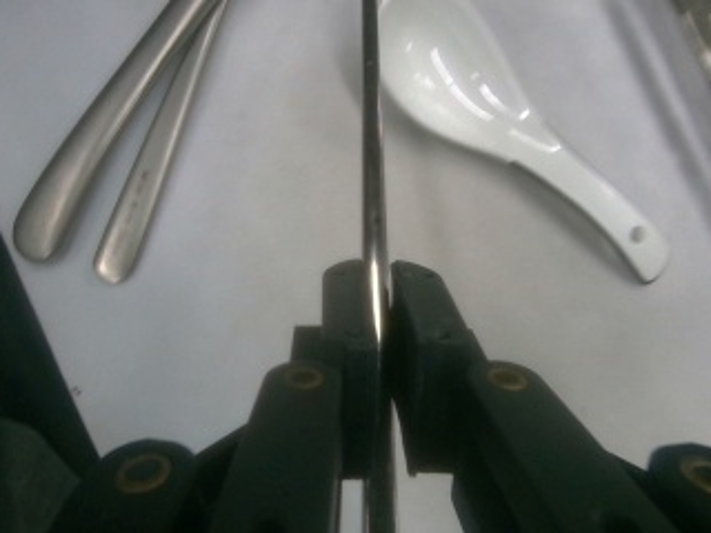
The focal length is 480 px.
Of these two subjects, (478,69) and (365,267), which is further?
(478,69)

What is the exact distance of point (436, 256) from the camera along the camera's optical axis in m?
0.171

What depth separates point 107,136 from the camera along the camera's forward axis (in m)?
0.153

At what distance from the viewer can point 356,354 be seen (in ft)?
0.252

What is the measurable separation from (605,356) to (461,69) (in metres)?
0.114

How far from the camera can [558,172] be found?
16.6 centimetres

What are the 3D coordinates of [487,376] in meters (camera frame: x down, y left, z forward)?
(0.016, -0.019, 0.070)

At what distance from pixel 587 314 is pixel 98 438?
0.568 feet

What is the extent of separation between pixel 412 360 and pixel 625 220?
0.415ft

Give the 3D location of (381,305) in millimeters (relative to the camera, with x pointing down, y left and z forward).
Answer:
(7, -5, 92)

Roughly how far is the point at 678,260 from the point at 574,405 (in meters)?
0.067

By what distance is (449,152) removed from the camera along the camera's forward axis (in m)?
0.174

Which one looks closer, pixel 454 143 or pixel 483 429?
pixel 483 429

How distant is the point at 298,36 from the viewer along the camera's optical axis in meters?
0.170

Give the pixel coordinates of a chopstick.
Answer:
[372,143]

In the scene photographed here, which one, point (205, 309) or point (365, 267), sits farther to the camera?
point (205, 309)

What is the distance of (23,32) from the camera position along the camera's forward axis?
15.7 centimetres

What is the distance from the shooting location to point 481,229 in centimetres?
17.4
